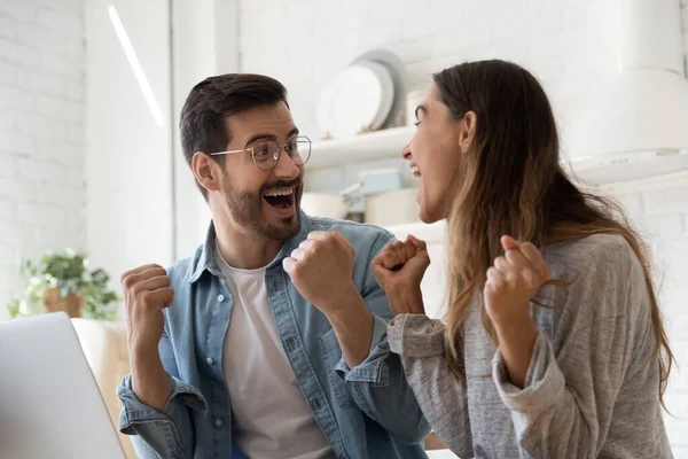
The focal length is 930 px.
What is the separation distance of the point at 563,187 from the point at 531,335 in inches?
12.7

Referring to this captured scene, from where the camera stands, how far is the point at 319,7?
3.51 meters

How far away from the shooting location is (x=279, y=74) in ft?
11.8

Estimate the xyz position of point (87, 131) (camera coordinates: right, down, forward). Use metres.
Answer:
(-1.09, -0.42, 3.94)

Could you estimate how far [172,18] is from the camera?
3789mm

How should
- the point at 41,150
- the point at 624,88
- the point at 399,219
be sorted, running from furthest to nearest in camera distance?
the point at 41,150
the point at 399,219
the point at 624,88

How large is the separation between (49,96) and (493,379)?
10.1 feet

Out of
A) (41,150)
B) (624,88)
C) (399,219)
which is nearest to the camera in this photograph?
(624,88)

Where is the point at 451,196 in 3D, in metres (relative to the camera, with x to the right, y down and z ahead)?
(0.17, -0.05, 1.43)

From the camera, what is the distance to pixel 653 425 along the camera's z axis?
49.7 inches

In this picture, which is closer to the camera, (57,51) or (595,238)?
(595,238)

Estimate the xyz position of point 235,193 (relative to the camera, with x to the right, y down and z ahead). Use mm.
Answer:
(-222, -74, 1893)

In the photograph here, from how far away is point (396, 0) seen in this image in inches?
130

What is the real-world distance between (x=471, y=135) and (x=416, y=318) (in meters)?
0.28

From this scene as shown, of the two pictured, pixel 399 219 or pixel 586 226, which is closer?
pixel 586 226

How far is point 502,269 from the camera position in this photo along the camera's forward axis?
108 cm

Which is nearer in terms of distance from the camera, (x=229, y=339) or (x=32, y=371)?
(x=32, y=371)

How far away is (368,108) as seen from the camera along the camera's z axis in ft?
10.2

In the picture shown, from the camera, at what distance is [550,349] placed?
114 cm

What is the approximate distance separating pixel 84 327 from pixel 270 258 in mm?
1086

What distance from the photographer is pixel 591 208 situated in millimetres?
1355

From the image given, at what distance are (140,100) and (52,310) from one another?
98 centimetres

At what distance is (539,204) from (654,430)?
346 millimetres
